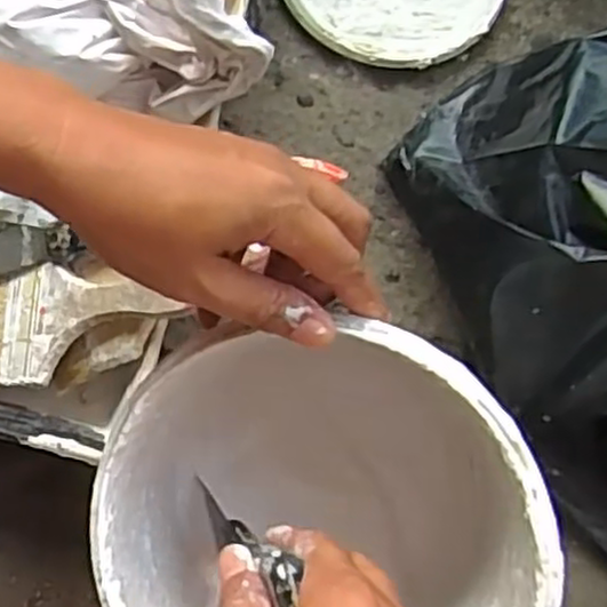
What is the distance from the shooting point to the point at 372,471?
20.65 inches

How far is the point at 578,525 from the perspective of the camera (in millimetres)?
565

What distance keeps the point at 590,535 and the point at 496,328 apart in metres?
0.143

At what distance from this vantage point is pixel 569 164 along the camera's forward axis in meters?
0.500

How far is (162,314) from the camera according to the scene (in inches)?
17.69

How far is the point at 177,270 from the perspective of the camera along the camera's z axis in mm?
297

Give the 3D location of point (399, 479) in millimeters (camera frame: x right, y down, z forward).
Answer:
(54, 104, 520)

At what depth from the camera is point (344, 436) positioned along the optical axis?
1.745ft

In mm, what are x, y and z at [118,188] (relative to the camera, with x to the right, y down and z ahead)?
(-67, -42, 280)

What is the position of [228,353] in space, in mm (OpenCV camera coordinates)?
(-51, 32, 532)

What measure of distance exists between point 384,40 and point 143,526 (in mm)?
402

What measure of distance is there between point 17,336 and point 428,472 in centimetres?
26.4

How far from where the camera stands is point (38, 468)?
0.522 metres

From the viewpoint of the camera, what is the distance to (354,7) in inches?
24.38

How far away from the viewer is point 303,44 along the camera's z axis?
2.003 feet
